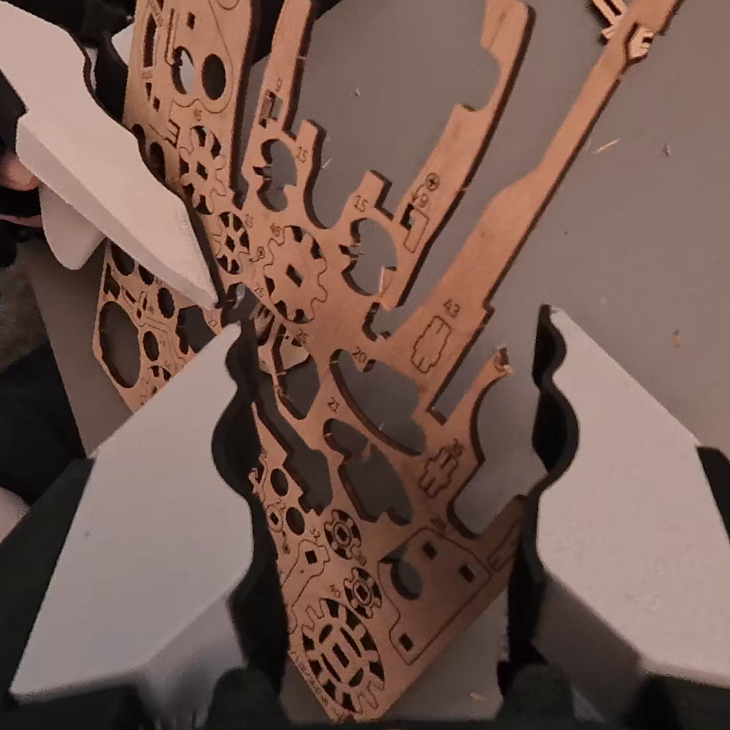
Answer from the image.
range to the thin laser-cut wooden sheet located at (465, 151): 109 mm
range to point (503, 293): 185 mm
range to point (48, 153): 151 mm
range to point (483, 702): 150 mm
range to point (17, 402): 413 mm
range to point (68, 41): 169 mm
